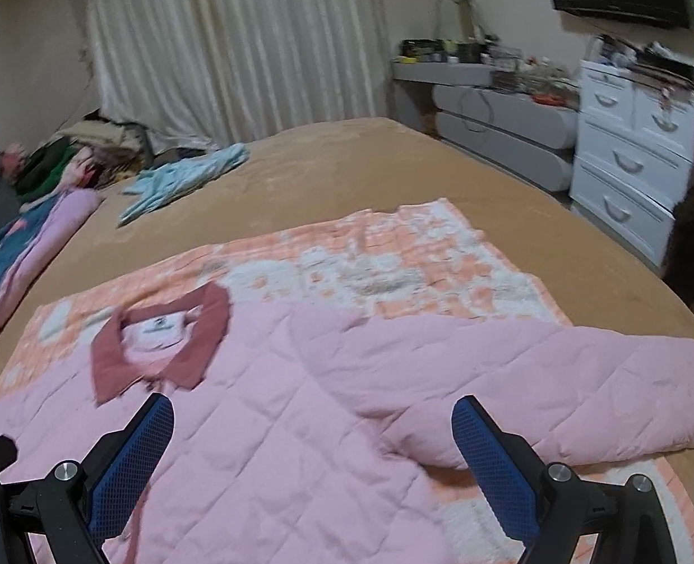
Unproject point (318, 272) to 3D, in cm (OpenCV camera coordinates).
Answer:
(-4.3, -1.4, 52.7)

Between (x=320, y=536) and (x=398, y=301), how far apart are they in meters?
0.304

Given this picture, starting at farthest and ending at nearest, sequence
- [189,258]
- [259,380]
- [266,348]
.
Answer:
[189,258], [266,348], [259,380]

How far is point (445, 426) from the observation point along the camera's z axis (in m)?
0.246

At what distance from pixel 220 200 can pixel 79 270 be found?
0.441 metres

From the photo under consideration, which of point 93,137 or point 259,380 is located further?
point 93,137

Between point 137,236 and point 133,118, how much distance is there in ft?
6.396

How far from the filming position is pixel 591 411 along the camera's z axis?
0.241 m

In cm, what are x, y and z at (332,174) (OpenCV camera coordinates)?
(-3.7, -29.4, 90.7)

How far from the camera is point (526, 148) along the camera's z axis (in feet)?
4.386

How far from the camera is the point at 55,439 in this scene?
0.902ft

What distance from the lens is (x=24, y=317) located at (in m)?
0.576

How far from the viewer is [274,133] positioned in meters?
2.450

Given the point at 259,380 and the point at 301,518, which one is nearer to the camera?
the point at 301,518

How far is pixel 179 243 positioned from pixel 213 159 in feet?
1.785

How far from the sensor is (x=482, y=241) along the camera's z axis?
0.530 meters

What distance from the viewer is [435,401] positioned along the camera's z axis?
26.5 cm

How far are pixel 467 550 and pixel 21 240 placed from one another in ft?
4.423

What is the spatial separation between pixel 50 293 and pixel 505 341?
0.985 meters

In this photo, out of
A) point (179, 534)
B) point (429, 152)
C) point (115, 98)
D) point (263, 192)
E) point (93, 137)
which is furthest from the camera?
point (115, 98)

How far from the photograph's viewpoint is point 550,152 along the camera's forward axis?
3.928 feet

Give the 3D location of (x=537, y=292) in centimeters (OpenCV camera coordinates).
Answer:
(25.9, 1.1, 41.5)

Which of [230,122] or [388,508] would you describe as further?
[230,122]
